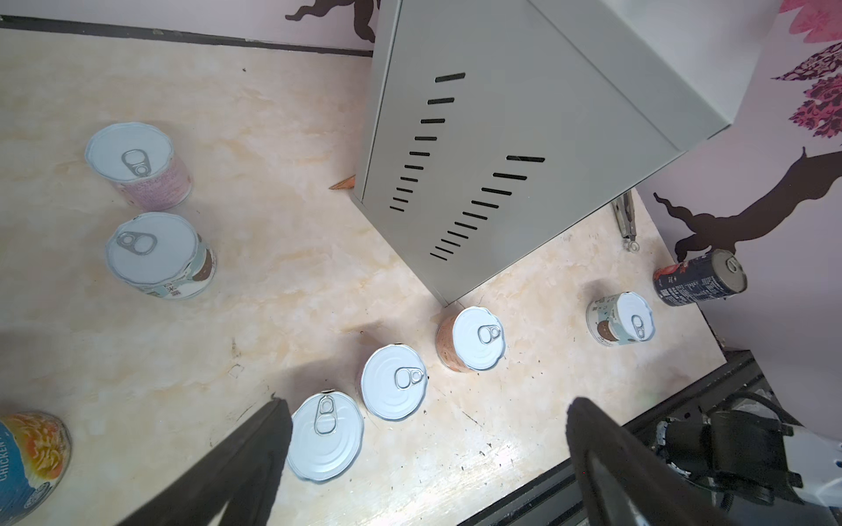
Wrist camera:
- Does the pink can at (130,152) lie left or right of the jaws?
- left
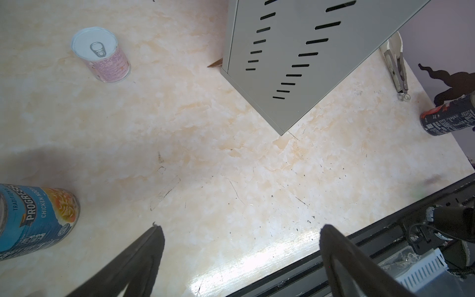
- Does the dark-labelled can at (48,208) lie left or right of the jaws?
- left
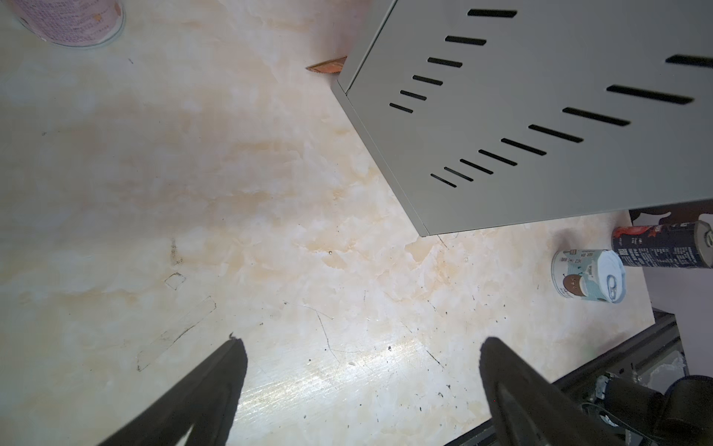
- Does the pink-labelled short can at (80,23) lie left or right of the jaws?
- left
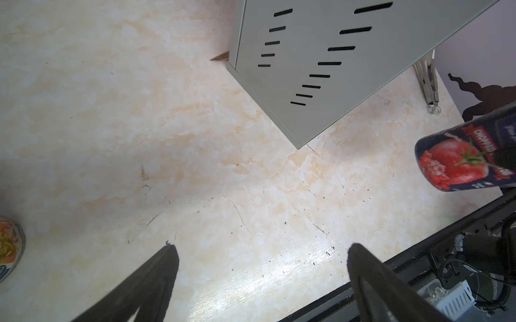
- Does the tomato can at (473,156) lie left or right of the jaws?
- right
